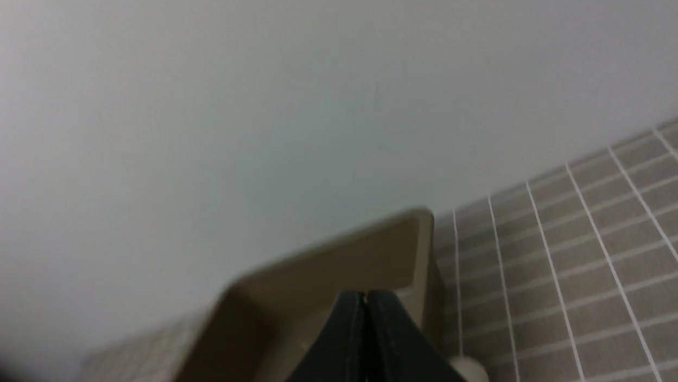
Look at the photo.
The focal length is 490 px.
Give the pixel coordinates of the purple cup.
I don't see the purple cup anywhere in the frame.
What's the camera's distance to the point at (406, 39)?
50.8 centimetres.
how far is it the box located at (371, 256) to the point at (609, 90)
30.9 centimetres.
What distance is the point at (627, 200) from the camera at?
46.5 centimetres.
